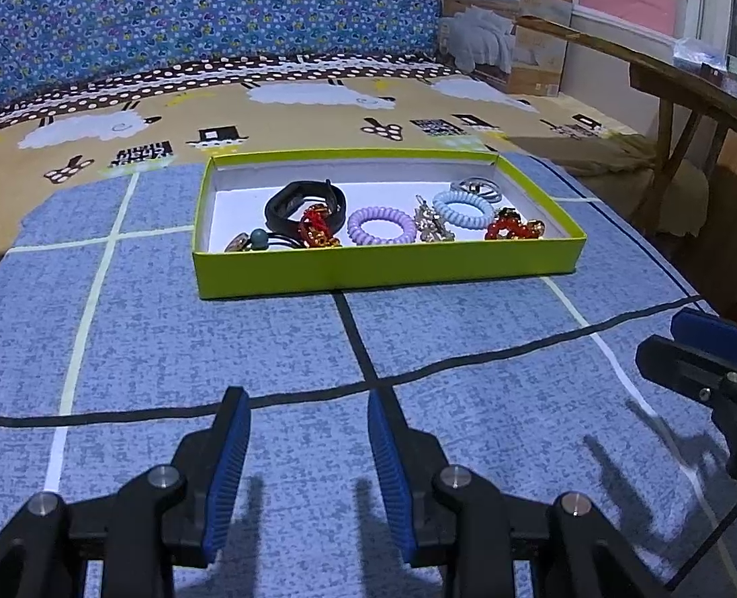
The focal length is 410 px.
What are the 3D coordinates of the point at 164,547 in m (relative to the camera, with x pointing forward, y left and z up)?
(0.056, 0.033, -0.044)

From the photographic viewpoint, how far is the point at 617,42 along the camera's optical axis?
1012mm

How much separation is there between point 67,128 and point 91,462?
2.915ft

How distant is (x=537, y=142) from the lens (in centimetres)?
78.0

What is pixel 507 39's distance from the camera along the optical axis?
1.072 metres

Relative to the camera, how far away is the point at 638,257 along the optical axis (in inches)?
13.19

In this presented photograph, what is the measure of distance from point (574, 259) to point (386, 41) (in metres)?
1.369

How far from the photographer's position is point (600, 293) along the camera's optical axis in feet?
0.931

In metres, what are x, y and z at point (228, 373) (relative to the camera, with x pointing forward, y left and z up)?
(0.196, 0.070, -0.038)

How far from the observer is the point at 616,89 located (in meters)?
1.086

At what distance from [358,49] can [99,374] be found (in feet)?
4.789

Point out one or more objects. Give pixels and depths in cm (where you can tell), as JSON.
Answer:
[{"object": "black band", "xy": [306, 203]}, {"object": "light blue coil tie", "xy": [464, 210]}, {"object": "shallow lime-green box", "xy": [380, 274], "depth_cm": 25.3}, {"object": "sheep-print sheet", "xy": [313, 113], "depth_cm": 78.2}, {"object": "wooden rail", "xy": [716, 99]}, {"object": "purple coil hair tie", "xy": [381, 227]}]

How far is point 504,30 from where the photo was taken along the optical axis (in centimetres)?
106.5

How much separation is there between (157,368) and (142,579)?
166 millimetres

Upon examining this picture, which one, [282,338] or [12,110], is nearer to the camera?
[282,338]

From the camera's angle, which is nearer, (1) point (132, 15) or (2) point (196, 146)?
(2) point (196, 146)

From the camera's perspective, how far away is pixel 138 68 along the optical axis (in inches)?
39.94

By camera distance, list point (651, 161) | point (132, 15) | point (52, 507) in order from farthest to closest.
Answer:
point (132, 15), point (651, 161), point (52, 507)
